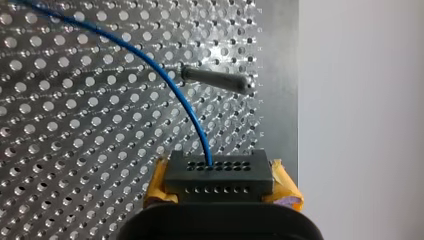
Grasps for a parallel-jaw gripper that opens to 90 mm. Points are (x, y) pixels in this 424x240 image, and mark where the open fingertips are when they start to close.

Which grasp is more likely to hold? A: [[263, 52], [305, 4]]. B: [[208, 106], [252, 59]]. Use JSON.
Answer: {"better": "B", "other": "misses"}

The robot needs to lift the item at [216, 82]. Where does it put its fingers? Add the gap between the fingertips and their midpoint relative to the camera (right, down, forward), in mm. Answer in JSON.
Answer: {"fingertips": [[215, 98], [243, 65]], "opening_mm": 29, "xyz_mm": [11, -31, 203]}

